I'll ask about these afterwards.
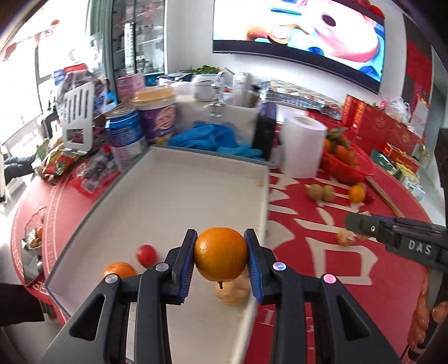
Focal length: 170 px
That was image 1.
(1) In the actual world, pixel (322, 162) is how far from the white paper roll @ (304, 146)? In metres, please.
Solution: 0.090 metres
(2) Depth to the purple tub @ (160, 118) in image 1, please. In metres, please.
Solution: 0.261 metres
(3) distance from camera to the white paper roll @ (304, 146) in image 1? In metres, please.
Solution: 0.249 metres
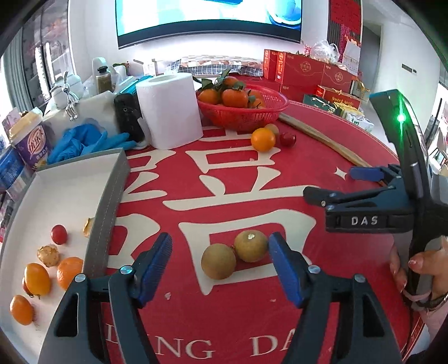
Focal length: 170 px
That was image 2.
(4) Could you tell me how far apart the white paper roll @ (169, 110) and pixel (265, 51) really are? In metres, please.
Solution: 1.509 metres
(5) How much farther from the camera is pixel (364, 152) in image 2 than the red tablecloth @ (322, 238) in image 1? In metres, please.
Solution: 0.056 metres
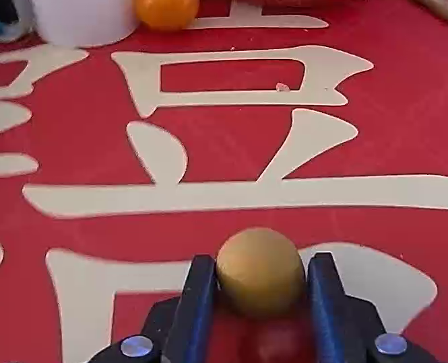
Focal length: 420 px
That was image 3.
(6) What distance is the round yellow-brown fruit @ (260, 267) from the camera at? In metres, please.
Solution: 0.111 metres
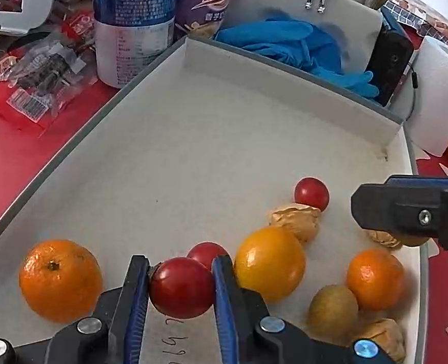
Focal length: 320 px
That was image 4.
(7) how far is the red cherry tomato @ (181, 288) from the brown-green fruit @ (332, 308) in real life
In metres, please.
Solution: 0.076 metres
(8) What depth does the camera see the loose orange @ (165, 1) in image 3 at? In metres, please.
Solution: 0.195 metres
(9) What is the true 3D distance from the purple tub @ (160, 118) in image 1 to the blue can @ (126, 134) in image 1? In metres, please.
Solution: 0.065 metres
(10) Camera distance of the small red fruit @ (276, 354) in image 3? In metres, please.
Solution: 0.116 metres
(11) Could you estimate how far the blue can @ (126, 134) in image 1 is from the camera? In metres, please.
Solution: 0.231 metres
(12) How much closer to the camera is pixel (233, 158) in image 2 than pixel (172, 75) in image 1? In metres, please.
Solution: 1.191 metres
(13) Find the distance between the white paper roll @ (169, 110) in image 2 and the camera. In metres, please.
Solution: 0.197 metres
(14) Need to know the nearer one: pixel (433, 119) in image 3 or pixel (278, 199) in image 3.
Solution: Pixel (278, 199) in image 3
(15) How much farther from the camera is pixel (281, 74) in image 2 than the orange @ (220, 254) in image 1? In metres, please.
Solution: 1.008 metres
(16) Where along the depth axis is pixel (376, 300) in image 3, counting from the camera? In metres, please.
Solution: 0.125 metres
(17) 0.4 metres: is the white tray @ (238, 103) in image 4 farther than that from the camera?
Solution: No
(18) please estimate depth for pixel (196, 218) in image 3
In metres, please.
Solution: 0.146 metres
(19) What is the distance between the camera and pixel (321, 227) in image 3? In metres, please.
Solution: 0.143 metres
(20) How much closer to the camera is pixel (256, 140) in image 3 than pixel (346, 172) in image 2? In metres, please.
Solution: 0.040 metres
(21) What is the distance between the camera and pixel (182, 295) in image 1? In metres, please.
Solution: 0.065 metres
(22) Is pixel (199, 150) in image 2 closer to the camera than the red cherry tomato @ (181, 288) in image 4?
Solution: No
